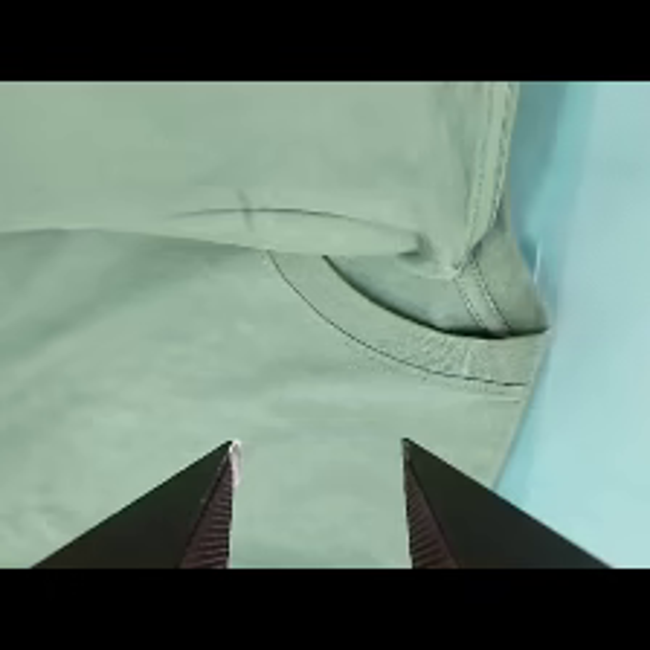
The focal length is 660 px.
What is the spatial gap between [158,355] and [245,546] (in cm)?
11.9

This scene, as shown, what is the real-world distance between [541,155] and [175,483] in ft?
0.752

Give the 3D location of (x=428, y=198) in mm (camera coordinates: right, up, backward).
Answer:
(63, 70, -286)

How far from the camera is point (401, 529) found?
354mm

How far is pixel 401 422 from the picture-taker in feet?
1.103

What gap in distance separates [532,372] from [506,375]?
0.012 metres

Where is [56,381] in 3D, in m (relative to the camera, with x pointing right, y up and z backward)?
(-0.124, -0.011, -0.366)

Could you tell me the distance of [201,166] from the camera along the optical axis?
31.2 centimetres

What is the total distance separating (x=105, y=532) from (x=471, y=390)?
0.789ft

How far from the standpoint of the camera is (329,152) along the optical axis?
0.291 m

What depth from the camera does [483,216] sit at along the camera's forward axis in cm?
28.2

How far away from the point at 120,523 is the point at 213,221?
0.220 meters

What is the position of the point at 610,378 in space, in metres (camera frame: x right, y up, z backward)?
(0.152, -0.008, -0.309)

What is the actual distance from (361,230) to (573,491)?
0.166 metres

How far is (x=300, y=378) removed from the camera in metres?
0.338

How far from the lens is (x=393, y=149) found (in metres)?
0.280

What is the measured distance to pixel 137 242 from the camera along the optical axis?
0.334m

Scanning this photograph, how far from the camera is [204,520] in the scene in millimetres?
136
